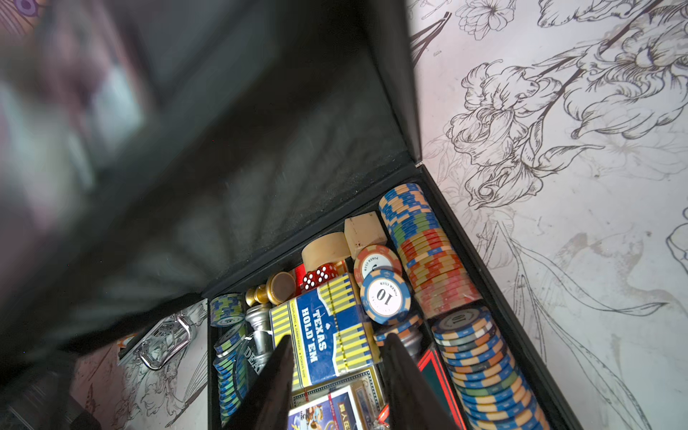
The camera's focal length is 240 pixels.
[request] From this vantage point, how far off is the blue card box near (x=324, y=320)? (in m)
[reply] Depth: 0.201 m.
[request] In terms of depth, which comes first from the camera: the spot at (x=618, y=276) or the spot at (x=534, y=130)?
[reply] The spot at (x=618, y=276) is closest.
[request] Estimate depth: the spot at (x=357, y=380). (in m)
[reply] Somewhere near 0.176 m.
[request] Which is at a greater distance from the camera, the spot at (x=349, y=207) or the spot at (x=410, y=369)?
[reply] The spot at (x=349, y=207) is farther.
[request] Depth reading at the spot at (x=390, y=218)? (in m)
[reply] I'd say 0.200 m.
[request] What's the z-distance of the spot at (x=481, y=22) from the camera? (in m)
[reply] It's about 0.259 m away.
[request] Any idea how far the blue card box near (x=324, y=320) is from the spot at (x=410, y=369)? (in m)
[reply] ~0.137 m
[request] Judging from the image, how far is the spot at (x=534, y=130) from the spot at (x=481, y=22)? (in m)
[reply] Straight line: 0.140 m.
